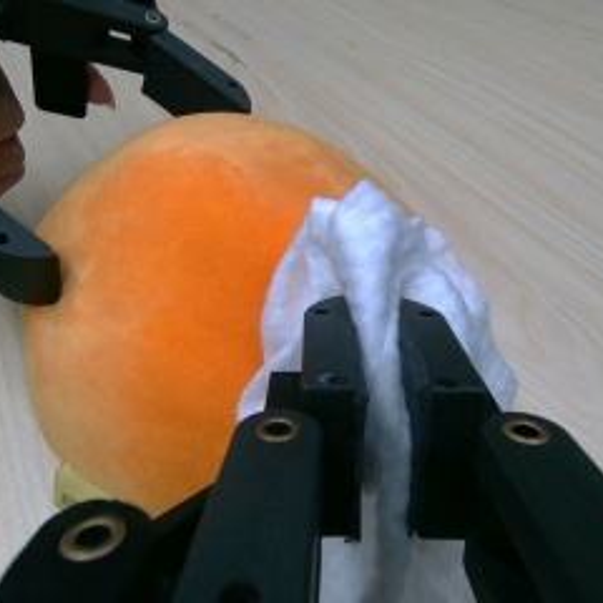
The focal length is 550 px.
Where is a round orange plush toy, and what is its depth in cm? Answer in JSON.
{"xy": [167, 229], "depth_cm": 12.9}
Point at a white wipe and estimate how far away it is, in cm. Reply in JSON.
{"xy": [370, 257], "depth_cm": 10.4}
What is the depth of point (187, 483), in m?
0.12
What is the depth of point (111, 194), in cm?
14.3
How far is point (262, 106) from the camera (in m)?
0.34
